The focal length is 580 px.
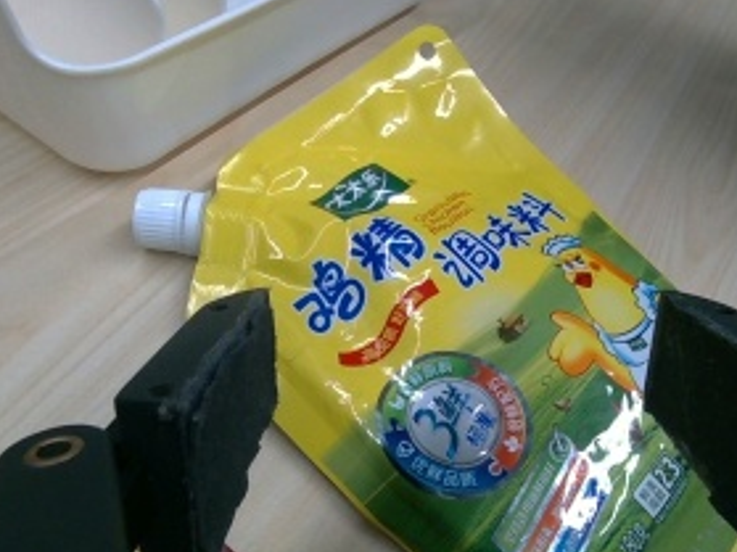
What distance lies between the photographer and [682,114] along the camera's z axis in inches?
11.73

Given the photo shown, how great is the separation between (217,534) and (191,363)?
0.022 metres

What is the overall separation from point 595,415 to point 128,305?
14.6cm

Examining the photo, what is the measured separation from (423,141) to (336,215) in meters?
0.055

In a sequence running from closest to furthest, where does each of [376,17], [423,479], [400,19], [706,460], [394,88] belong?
[706,460] → [423,479] → [394,88] → [376,17] → [400,19]

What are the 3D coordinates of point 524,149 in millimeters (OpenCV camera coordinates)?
(64, -52, 233)

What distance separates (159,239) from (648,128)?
9.47 inches

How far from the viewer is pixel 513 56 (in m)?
0.304

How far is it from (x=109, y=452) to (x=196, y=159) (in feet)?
0.582

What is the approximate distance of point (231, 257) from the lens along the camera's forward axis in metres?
0.186

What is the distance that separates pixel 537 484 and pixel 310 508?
62 millimetres

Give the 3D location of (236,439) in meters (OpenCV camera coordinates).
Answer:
(-0.018, 0.023, 0.081)

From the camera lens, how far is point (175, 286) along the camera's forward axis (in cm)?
19.3

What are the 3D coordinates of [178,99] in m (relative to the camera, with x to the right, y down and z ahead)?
(-0.063, -0.059, 0.196)

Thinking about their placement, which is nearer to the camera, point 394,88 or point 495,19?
point 394,88

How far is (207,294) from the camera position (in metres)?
0.182

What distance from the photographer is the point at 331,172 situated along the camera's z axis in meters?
0.213

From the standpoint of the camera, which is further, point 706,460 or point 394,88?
point 394,88

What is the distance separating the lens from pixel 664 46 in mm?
338

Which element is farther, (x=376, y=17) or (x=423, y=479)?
(x=376, y=17)

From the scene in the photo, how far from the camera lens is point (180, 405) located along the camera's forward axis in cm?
6.6

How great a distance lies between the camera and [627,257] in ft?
0.667

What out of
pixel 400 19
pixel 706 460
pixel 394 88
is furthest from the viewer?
pixel 400 19
